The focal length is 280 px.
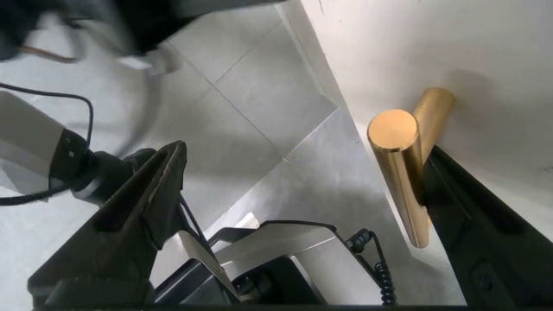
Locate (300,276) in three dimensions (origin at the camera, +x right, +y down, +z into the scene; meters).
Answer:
(0.053, 0.271, 0.624)

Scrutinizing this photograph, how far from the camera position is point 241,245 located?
67.4cm

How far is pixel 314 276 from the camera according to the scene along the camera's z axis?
63.6 cm

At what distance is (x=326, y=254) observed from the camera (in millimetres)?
640

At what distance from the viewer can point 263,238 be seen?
0.67 metres

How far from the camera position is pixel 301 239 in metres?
0.65

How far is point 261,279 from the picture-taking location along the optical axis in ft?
2.07

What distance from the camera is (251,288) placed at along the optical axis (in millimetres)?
629

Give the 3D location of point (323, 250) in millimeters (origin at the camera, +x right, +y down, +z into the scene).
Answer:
(108, 220, 643)

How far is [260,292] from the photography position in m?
0.63

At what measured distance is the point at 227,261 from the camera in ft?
2.12

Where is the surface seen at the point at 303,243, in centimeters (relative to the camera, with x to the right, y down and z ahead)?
(6.3, 20.3, 64.8)
